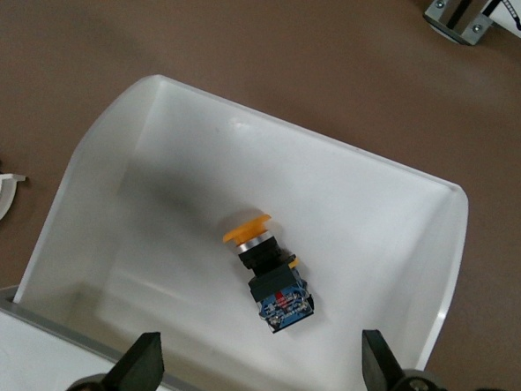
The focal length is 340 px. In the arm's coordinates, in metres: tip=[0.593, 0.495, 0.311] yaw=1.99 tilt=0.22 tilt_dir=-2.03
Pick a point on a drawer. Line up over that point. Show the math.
Drawer: pixel (441, 265)
Spot straight below the gripper: (281, 305)
Gap right in the picture ≈ 0.105 m
Gap up in the picture ≈ 0.028 m
Picture right, in the arm's axes = (cos(yaw), sin(yaw)) = (cos(1.99), sin(1.99)) = (-0.407, 0.913)
Picture up, in the arm's axes = (-sin(yaw), cos(yaw)) = (-0.913, -0.407)
Move = gap right * picture right + gap up * picture up = 0.105 * (-0.407, 0.913) + 0.028 * (-0.913, -0.407) = (-0.068, 0.084) m
New position = tip + move = (0.593, 0.495) + (-0.068, 0.084) = (0.525, 0.579) m
Distance to move = sqrt((-0.068)^2 + 0.084^2) = 0.108 m
Lined up to begin with (within 0.02 m)? 0.108 >= 0.02, so no
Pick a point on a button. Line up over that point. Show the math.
Button: pixel (264, 268)
Spot straight below the gripper: (281, 305)
Gap right in the picture ≈ -0.012 m
Gap up in the picture ≈ 0.025 m
Picture right, in the arm's axes = (cos(yaw), sin(yaw)) = (cos(1.99), sin(1.99)) = (-0.407, 0.913)
Picture up, in the arm's axes = (-sin(yaw), cos(yaw)) = (-0.913, -0.407)
Move = gap right * picture right + gap up * picture up = -0.012 * (-0.407, 0.913) + 0.025 * (-0.913, -0.407) = (-0.018, -0.021) m
New position = tip + move = (0.593, 0.495) + (-0.018, -0.021) = (0.575, 0.474) m
Distance to move = sqrt((-0.018)^2 + (-0.021)^2) = 0.028 m
Lined up to begin with (within 0.02 m)? 0.028 >= 0.02, so no
